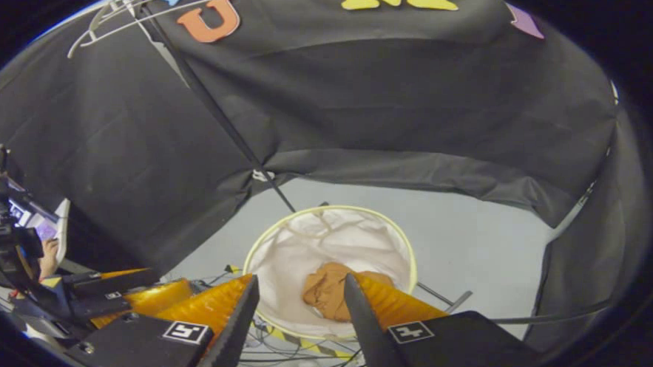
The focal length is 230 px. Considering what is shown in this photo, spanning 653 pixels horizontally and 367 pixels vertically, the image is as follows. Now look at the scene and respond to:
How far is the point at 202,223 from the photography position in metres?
1.315

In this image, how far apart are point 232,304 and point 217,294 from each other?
0.017 m

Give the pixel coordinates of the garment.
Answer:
[329,292]

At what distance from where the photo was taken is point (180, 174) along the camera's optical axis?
3.386 ft

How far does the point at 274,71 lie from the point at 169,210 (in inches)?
43.14

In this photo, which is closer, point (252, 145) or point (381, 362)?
point (381, 362)

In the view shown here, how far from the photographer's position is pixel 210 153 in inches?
39.69

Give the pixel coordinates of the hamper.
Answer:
[344, 238]

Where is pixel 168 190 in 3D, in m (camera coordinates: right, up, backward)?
(-0.915, -0.017, -1.073)

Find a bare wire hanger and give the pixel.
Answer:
(151, 9)

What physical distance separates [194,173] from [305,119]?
0.682m

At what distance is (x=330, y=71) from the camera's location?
71.9 centimetres

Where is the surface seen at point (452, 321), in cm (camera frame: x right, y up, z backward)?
(6.1, -6.6, -6.8)

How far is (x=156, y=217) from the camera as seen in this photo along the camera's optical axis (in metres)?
1.049

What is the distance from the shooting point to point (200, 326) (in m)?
0.062

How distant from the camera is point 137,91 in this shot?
562 millimetres

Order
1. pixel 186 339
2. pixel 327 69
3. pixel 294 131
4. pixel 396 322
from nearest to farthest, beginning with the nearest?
pixel 186 339, pixel 396 322, pixel 327 69, pixel 294 131

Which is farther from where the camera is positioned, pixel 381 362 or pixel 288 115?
pixel 288 115

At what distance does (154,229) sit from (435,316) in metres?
1.486

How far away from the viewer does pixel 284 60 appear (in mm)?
667
